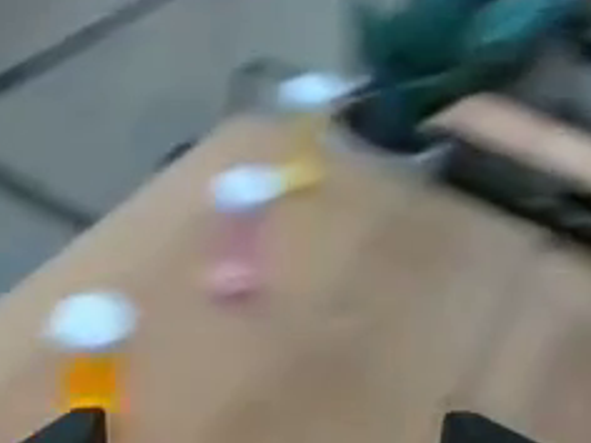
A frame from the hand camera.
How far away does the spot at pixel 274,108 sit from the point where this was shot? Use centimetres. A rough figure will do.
53 centimetres

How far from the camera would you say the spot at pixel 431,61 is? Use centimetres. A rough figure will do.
61 centimetres

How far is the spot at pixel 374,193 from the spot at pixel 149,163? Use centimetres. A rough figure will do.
176 centimetres

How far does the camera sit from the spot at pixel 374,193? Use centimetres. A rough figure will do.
48 centimetres

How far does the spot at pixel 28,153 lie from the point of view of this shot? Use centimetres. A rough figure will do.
212 centimetres

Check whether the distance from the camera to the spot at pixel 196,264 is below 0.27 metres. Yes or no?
no

